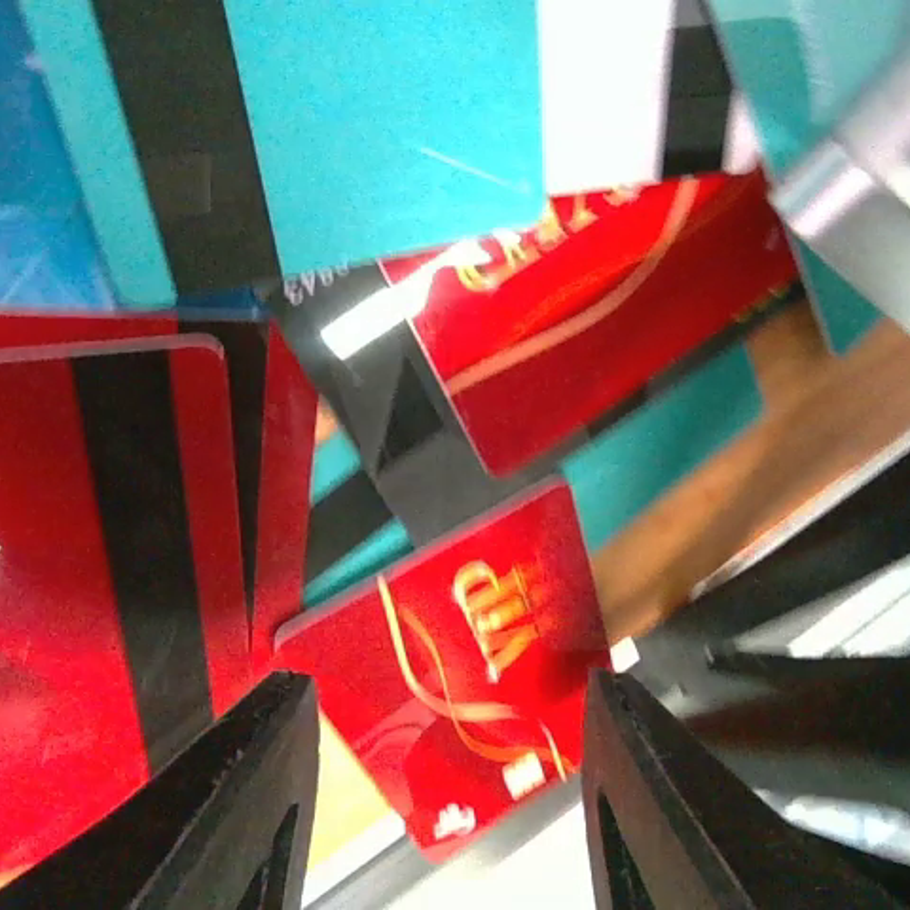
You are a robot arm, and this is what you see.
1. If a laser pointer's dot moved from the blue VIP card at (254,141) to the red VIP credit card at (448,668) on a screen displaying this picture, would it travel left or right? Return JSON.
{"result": "right"}
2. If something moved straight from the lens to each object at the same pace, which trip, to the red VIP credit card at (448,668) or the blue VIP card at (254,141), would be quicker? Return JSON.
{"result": "the blue VIP card"}
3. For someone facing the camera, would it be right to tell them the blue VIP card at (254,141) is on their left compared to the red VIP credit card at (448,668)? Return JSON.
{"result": "no"}
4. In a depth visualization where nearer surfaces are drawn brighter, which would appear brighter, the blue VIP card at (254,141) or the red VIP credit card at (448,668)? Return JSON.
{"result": "the blue VIP card"}
